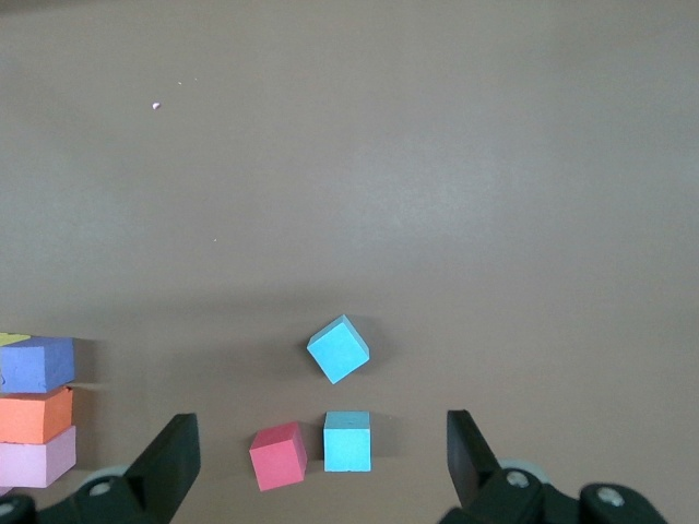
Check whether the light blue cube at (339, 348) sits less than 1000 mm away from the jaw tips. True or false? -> True.
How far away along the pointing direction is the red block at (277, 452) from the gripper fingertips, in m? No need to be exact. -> 0.37
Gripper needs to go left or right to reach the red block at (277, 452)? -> left
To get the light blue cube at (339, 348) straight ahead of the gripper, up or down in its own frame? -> down
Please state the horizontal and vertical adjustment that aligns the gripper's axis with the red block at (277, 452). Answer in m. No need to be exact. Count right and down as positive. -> (-0.08, 0.23)
